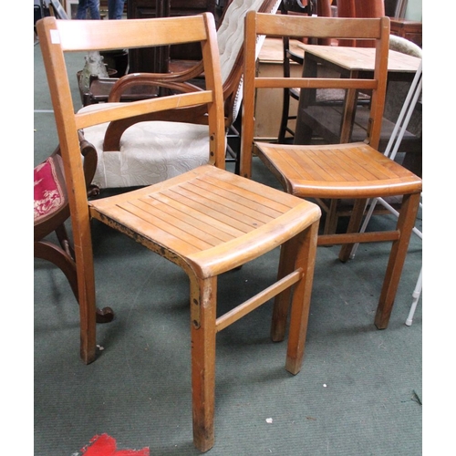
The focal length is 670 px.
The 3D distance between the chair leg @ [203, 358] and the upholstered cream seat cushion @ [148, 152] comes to 80 centimetres.
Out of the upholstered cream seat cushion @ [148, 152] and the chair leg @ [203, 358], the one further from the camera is the upholstered cream seat cushion.
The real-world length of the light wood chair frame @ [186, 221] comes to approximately 93 centimetres.
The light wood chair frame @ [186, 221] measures 43 centimetres across.
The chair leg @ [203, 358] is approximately 5 centimetres in width.
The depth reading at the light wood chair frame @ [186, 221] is 152 centimetres.
